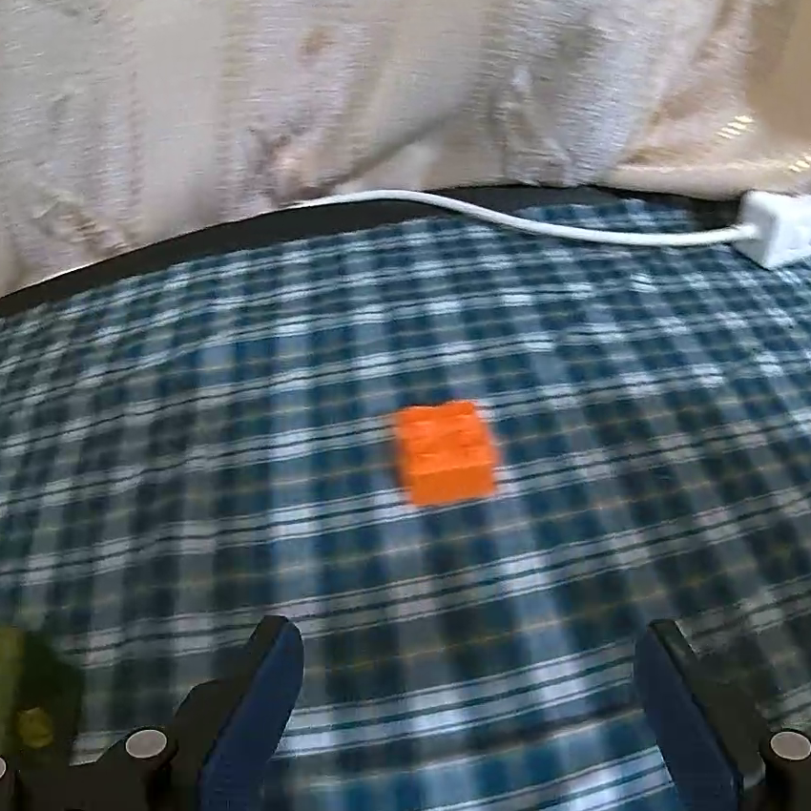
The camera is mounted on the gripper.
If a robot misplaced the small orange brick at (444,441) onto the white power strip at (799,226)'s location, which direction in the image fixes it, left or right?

Left

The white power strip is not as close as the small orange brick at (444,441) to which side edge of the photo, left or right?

Left

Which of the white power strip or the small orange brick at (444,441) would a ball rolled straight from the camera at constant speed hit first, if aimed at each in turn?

The small orange brick

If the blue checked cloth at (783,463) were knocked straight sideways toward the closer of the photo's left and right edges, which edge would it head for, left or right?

Right

